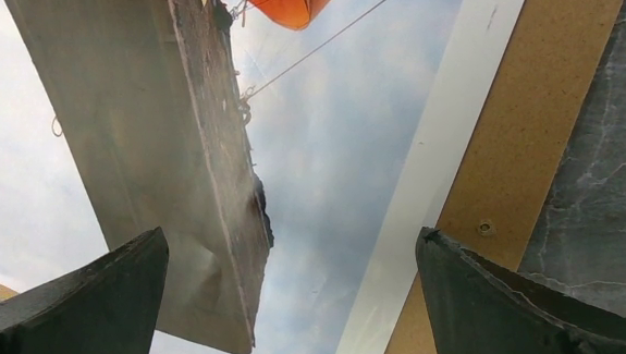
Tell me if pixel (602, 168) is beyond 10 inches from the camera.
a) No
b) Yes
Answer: a)
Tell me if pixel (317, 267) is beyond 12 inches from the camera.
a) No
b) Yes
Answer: a)
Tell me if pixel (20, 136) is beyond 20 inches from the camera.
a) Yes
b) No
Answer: b)
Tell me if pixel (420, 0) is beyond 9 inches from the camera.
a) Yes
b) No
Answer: b)
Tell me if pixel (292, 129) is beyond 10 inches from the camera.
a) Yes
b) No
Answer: b)
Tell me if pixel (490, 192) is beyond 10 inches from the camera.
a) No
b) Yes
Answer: a)
